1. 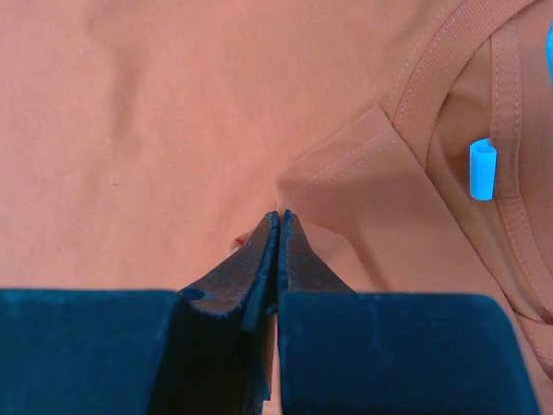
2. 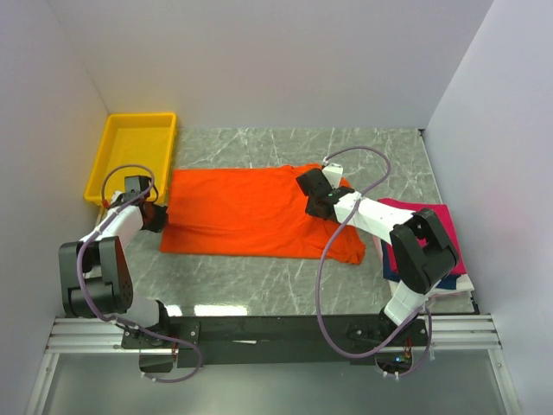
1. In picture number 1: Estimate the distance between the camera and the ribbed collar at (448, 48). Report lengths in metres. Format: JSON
{"estimate_m": 0.175}
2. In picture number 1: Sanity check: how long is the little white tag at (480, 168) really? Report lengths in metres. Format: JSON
{"estimate_m": 0.030}
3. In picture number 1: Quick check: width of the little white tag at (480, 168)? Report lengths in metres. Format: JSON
{"estimate_m": 0.011}
